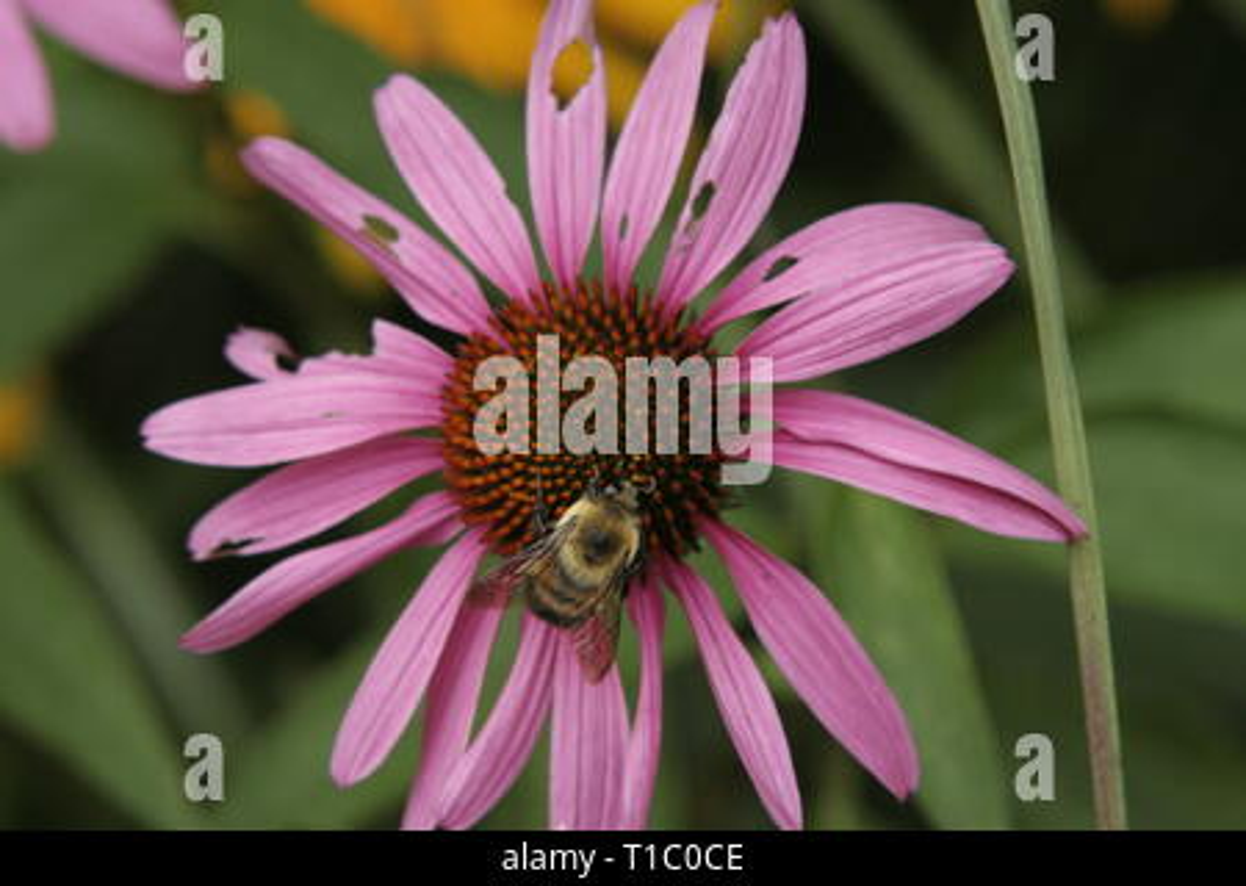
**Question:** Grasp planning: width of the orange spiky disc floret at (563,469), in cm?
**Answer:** I'd put it at 2.9 centimetres.

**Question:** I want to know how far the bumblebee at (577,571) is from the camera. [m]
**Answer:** About 0.273 metres.

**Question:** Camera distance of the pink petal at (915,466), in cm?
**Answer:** It's roughly 25.7 centimetres from the lens.

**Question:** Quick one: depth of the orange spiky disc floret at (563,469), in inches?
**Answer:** 11.1 inches.

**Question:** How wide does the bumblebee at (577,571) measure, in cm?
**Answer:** Best guess: 1.1 centimetres.

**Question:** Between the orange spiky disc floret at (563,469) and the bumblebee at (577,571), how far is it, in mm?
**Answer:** Around 14 millimetres.

